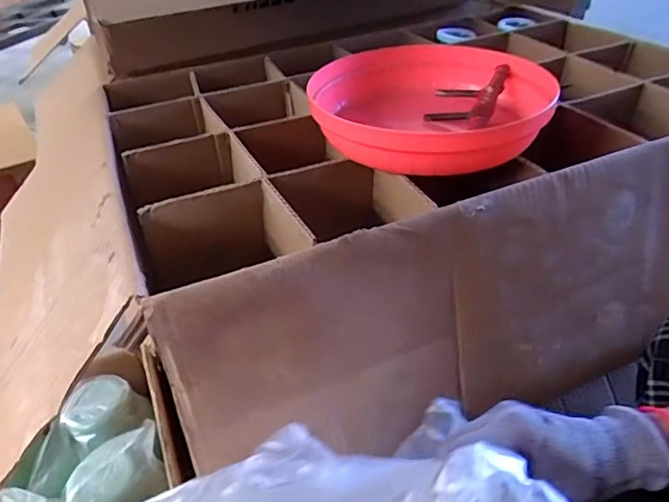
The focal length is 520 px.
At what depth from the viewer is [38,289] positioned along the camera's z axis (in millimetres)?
483

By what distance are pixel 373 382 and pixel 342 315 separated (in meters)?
0.07

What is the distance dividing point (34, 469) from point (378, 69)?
0.66 metres

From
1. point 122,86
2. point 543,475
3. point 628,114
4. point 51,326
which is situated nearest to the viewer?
point 543,475

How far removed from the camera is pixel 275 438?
35.7 cm

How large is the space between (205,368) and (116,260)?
10.4 cm

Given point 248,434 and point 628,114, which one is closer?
point 248,434

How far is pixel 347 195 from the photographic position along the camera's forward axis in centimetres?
50.3

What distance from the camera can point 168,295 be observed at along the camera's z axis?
1.106 ft

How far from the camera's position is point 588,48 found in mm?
694

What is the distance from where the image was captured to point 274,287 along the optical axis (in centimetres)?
35.8

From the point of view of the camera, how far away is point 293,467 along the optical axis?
346mm

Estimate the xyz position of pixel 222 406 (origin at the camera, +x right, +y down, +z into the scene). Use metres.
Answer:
(-0.081, 0.112, 0.373)

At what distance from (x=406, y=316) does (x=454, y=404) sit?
82 mm

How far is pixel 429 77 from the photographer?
0.60 meters

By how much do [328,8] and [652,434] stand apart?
0.81 meters

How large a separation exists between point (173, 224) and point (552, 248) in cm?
32.6

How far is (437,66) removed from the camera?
0.59 m

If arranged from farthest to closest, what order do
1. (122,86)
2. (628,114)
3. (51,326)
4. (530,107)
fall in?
1. (122,86)
2. (628,114)
3. (530,107)
4. (51,326)

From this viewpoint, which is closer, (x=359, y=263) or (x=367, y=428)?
(x=359, y=263)

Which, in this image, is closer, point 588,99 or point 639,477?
point 639,477

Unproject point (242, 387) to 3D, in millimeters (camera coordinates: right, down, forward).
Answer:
(-66, 98, 374)

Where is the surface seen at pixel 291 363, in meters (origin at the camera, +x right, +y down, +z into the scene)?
(-0.031, 0.083, 0.381)
